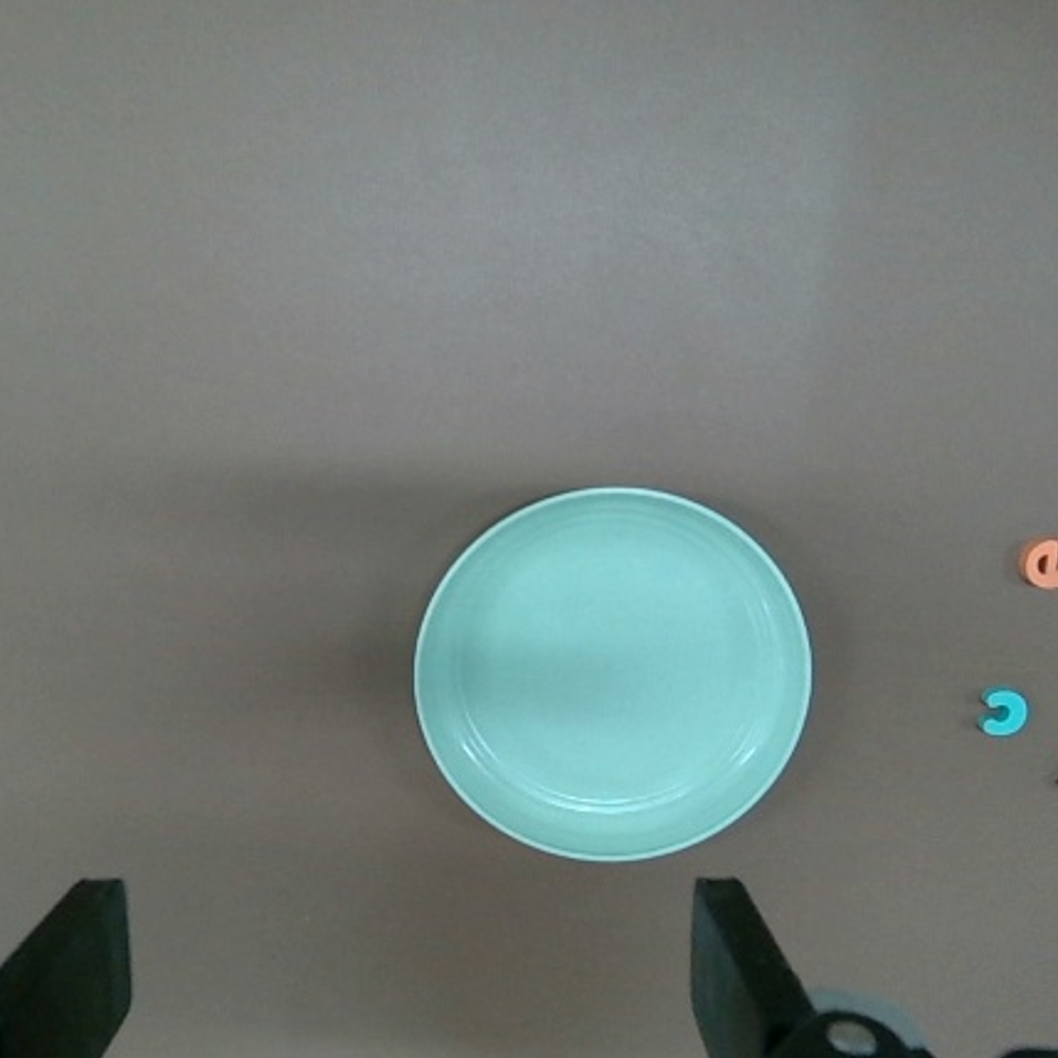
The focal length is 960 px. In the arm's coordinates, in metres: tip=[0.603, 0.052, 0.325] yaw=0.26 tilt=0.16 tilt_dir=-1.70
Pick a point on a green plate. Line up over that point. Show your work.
Green plate: pixel (612, 672)
Where the gripper would land: (491, 507)
Error right in the image ≈ 0.062 m
Error up in the image ≈ -0.087 m
Image right, in the arm's axes = (cos(yaw), sin(yaw)) = (cos(0.26), sin(0.26)) = (0.966, 0.257)
Image up, in the arm's axes = (-sin(yaw), cos(yaw)) = (-0.257, 0.966)
Move = error right × image right + error up × image up = 0.062 × (0.966, 0.257) + (-0.087) × (-0.257, 0.966) = (0.082, -0.068) m
Goal = tip + move = (0.603, 0.052) + (0.082, -0.068) = (0.685, -0.016) m
Length of the move = √(0.082² + (-0.068)²) = 0.107 m
Lined up to begin with (within 0.02 m)? 0.107 ≥ 0.02, so no
